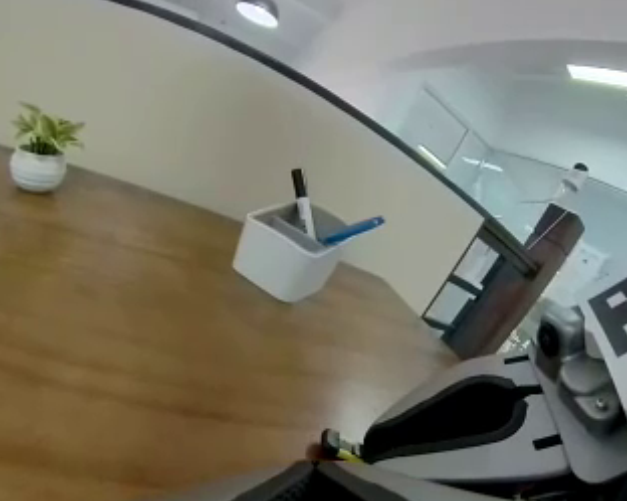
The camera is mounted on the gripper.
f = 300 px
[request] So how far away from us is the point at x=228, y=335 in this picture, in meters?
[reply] 0.214 m
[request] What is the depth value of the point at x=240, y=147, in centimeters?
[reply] 50.3 cm
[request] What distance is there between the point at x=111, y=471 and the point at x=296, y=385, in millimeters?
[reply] 129 mm
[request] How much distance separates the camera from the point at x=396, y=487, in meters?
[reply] 0.070 m
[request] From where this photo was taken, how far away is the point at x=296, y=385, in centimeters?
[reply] 19.5 cm
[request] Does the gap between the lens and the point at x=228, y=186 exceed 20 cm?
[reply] yep
